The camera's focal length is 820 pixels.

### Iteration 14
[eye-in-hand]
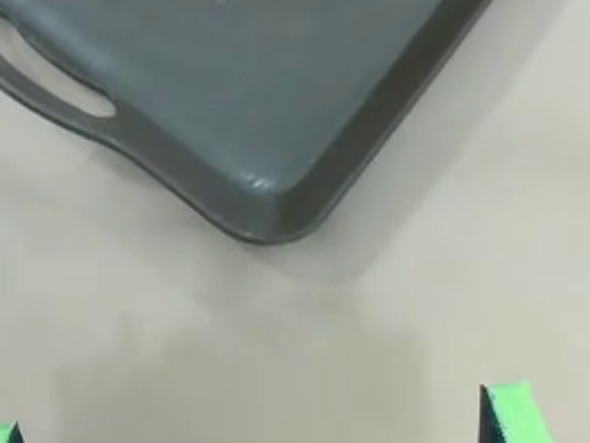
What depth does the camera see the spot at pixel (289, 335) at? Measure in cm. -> 36.4 centimeters
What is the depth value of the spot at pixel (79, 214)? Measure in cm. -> 36.3 centimeters
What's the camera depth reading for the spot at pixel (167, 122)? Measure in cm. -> 36.5 centimeters

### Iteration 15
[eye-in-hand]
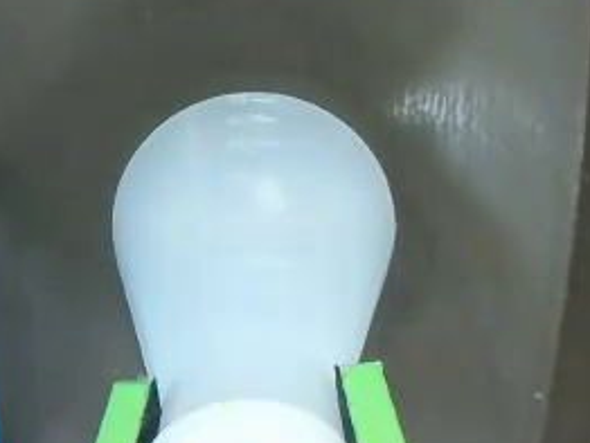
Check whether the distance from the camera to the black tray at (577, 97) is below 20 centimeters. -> No
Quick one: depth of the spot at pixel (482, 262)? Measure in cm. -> 27.2 centimeters
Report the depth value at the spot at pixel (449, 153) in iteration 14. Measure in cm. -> 37.3 centimeters
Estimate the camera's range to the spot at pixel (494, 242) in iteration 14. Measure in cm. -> 37.2 centimeters

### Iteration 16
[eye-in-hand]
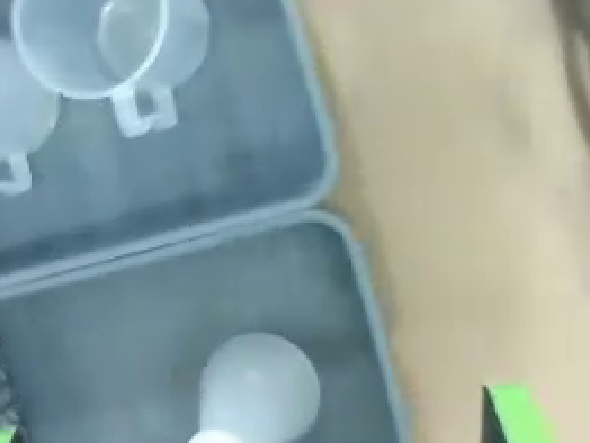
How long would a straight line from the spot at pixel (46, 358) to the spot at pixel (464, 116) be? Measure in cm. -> 34.9 centimeters

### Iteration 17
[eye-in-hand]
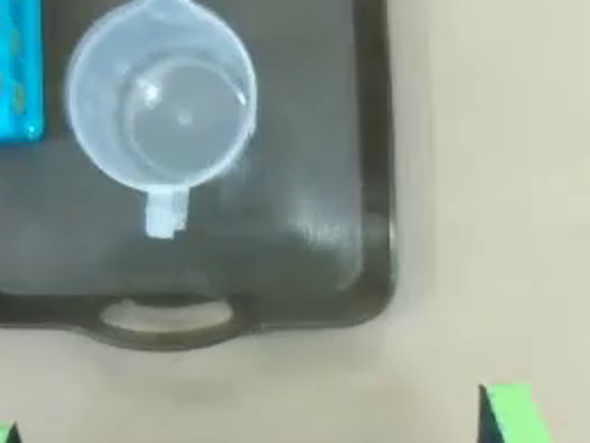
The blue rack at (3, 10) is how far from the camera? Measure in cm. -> 45.7 centimeters
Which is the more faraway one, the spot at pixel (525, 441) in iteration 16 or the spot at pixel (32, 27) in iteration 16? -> The spot at pixel (32, 27) in iteration 16
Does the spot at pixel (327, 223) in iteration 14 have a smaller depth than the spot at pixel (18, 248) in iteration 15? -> No
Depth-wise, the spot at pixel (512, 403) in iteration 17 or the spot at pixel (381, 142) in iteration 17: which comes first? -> The spot at pixel (512, 403) in iteration 17
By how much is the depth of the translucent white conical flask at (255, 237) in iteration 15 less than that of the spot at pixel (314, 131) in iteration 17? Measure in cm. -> 33.6 centimeters
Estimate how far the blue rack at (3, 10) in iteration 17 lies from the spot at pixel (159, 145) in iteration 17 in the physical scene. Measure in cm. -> 13.0 centimeters
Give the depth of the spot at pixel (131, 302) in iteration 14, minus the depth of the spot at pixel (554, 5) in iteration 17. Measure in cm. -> -16.1 centimeters
